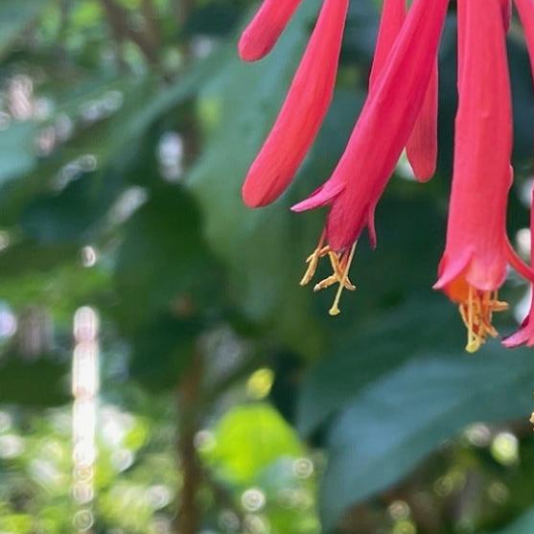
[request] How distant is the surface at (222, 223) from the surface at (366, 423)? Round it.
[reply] Approx. 1 in
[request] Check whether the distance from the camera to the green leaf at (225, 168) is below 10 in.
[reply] Yes
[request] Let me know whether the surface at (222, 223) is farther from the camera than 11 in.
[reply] No
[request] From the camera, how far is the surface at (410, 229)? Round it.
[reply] Approx. 8 in
